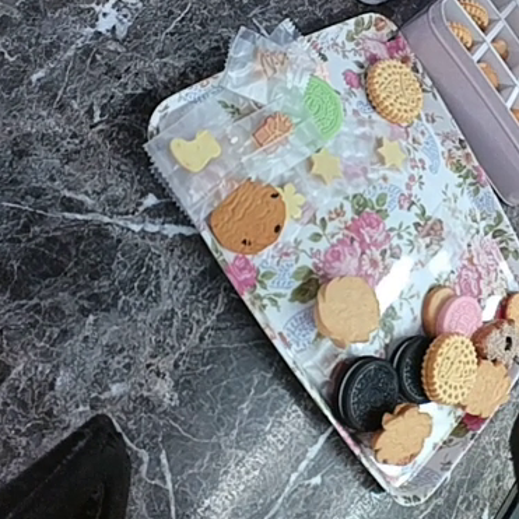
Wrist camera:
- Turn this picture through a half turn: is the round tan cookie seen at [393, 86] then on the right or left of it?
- left
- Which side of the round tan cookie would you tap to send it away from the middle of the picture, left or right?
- left
